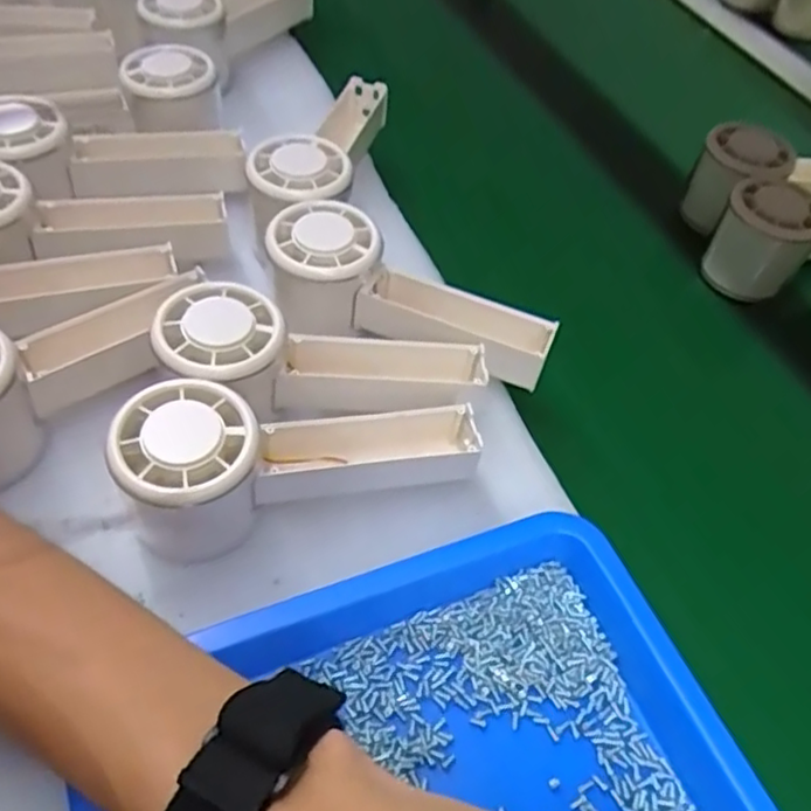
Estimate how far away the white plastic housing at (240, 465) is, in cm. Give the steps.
Edge pixels: (132, 513), (470, 405)
Actual size ≈ 15.5 cm
Apparent size = √((470 − 132)² + (513 − 405)²) = 355 px
Focal length ≈ 750 px
Depth = focal length × actual size ÷ apparent size = 750 × 15.5 ÷ 355 = 32.7 cm
